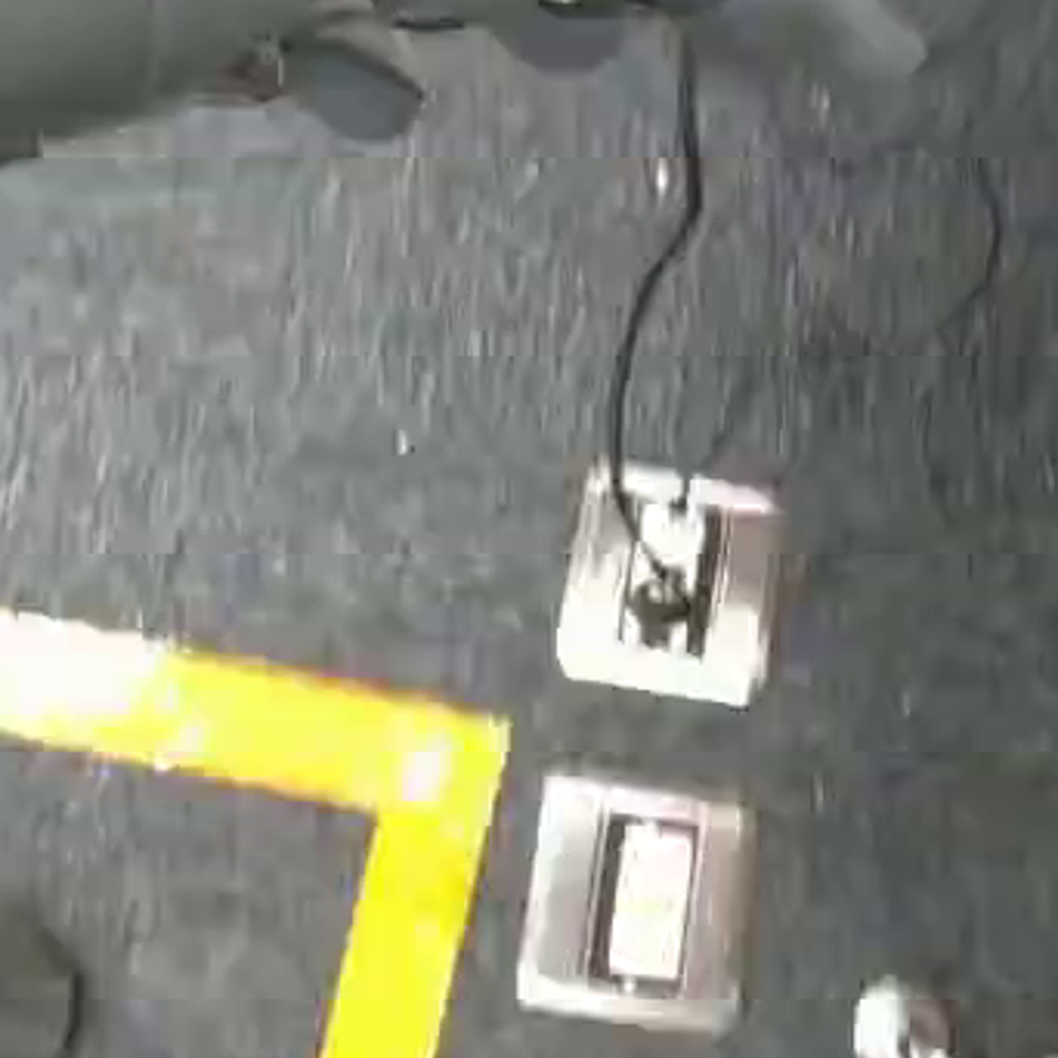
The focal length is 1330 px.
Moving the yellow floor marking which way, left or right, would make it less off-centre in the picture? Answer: Right.
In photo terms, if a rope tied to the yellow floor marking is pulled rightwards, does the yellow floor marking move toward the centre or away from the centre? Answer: Toward the centre.
